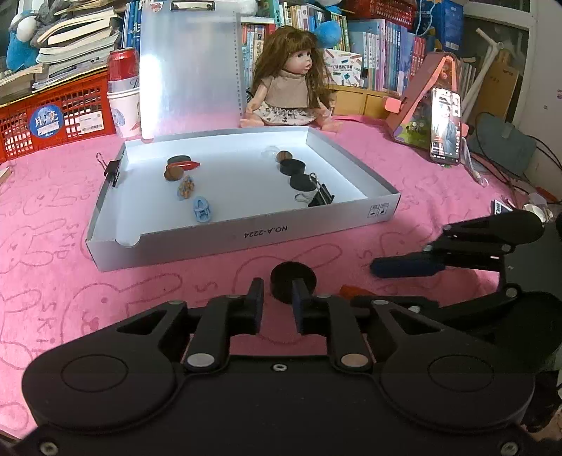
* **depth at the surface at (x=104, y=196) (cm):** 23
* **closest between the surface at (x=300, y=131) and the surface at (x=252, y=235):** surface at (x=252, y=235)
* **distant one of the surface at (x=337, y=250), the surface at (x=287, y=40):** surface at (x=287, y=40)
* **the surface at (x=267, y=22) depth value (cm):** 49
